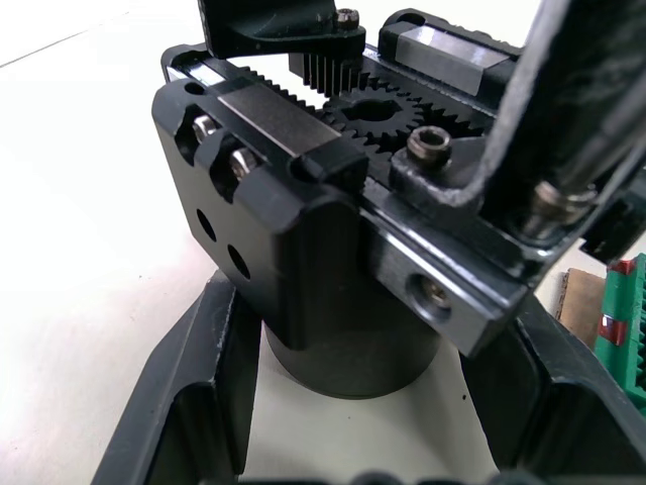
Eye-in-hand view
I'm trying to figure out if the spot at (122, 231) or the spot at (50, 452) is closer to the camera. Which? Answer in a sentence. Answer: The spot at (50, 452) is nearer the lens.
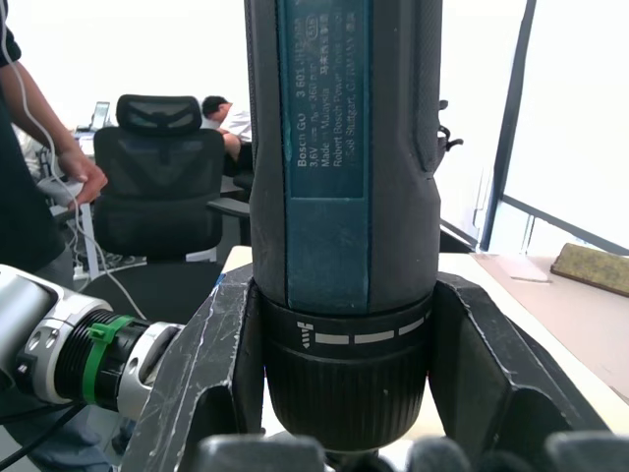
I'm trying to figure out if the spot at (595, 221) or the spot at (319, 350) is closer to the camera. Which? Answer in a sentence. Answer: The spot at (319, 350) is nearer the lens.
